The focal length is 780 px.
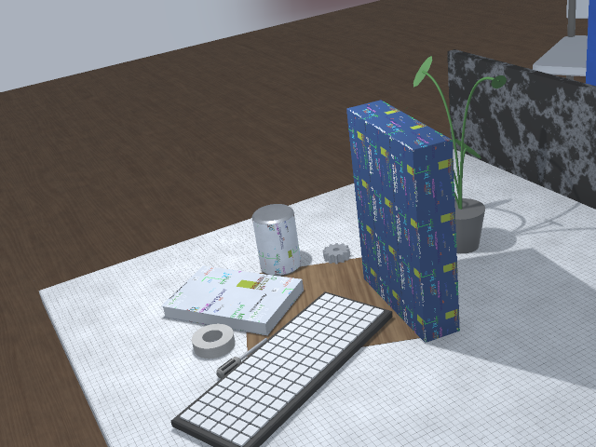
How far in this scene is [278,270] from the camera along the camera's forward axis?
136.3 centimetres

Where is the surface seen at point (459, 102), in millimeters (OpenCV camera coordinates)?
(357, -267, 1716)

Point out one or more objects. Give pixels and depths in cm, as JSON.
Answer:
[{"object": "gear", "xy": [336, 253], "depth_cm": 138.5}, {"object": "can", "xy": [277, 239], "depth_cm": 133.6}]

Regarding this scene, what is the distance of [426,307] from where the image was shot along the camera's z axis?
1119mm

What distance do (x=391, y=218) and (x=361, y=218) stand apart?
4.88 inches

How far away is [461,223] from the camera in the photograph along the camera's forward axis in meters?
1.324

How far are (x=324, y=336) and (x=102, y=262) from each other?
1.827 m

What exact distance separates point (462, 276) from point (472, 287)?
39mm

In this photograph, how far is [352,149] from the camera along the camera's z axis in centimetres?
121.3

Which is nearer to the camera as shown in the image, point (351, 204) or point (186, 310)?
point (186, 310)

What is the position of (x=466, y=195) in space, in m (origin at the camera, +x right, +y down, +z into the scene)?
(0.340, -0.057, 1.569)

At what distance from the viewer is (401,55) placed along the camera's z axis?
478.2cm

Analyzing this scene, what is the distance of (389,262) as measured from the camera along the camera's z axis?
1191mm

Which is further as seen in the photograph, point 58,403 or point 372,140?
point 58,403

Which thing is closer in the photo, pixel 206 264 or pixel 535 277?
pixel 535 277

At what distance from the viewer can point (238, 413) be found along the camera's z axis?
103.2 cm

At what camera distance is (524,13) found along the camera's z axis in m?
5.332

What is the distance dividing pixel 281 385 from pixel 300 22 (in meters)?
5.191
